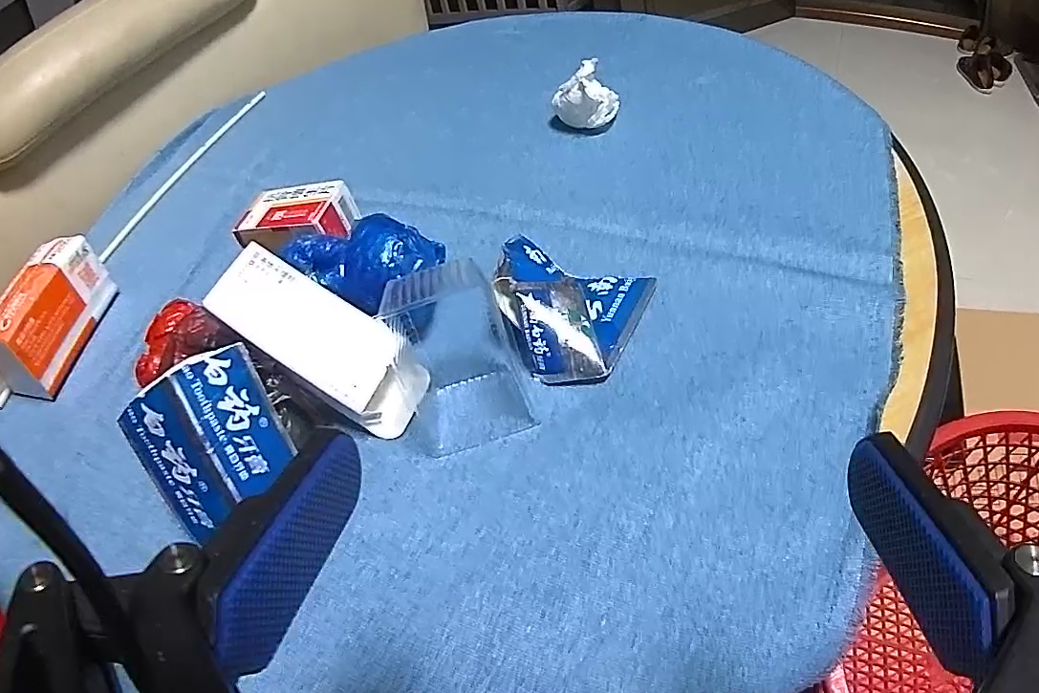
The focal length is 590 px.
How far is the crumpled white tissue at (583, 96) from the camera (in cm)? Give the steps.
Real size ≈ 5.0 cm
Opposite edges: (566, 80), (611, 122)
Apparent size = √((611 − 566)² + (122 − 80)²) = 62 px
Distance = focal length × real size ÷ apparent size = 590 × 5.0 ÷ 62 = 47.6 cm
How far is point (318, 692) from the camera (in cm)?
17.2
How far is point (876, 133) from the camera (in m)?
0.430
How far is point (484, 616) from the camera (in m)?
0.199
